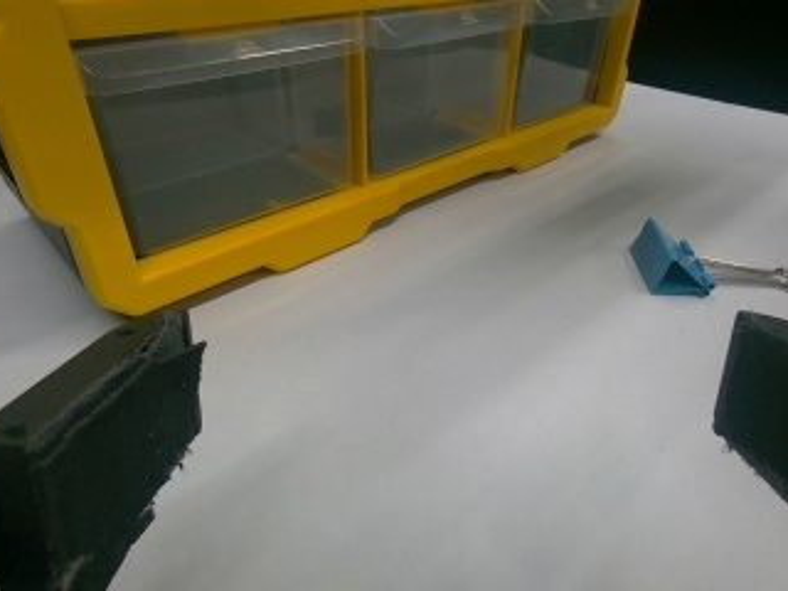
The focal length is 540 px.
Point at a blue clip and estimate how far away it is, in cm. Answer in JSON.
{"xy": [671, 269], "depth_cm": 25.4}
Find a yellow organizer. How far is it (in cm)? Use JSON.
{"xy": [222, 129], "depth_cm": 21.8}
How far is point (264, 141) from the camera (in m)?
0.235
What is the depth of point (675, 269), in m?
0.254
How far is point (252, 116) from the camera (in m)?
0.225
